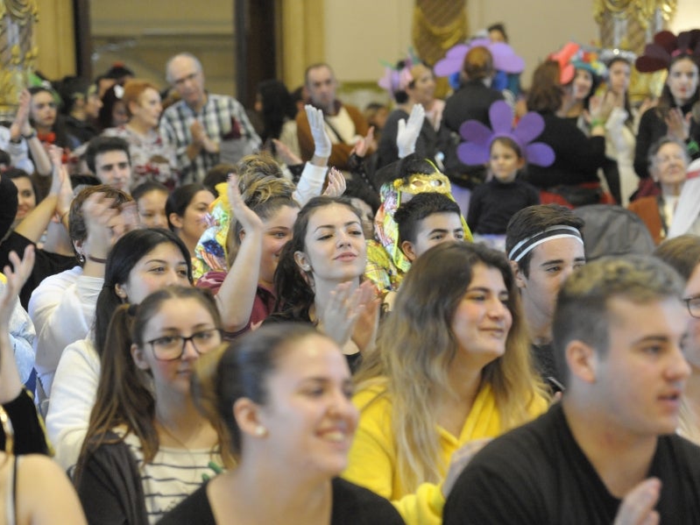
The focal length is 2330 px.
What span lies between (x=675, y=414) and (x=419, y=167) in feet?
14.4

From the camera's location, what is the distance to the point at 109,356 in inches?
209

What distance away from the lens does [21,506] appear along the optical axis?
4.01 metres

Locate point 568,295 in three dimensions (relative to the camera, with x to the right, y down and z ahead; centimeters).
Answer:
(38, 6, 407)

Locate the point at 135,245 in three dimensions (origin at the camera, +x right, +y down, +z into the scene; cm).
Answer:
(-59, -5, 638)

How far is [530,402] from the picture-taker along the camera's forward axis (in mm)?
5140

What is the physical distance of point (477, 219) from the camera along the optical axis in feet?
37.4

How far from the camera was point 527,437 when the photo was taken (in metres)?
4.00

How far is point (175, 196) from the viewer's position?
375 inches

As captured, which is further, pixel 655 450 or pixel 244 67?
pixel 244 67

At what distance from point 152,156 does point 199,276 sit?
4416 mm

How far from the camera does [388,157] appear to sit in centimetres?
1160

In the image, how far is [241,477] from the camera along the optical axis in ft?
13.2

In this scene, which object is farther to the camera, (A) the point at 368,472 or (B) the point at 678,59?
(B) the point at 678,59

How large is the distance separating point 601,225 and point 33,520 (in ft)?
22.0

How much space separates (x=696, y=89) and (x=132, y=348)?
7.95 m

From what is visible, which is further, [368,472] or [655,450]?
[368,472]

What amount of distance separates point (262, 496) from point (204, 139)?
8.91m

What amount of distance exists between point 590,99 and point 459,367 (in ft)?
30.1

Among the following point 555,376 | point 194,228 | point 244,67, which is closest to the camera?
point 555,376

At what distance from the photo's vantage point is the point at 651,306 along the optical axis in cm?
391

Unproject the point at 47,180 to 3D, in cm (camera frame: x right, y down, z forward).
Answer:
(-148, -40, 1144)

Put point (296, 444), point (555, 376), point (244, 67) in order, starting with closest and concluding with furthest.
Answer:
1. point (296, 444)
2. point (555, 376)
3. point (244, 67)
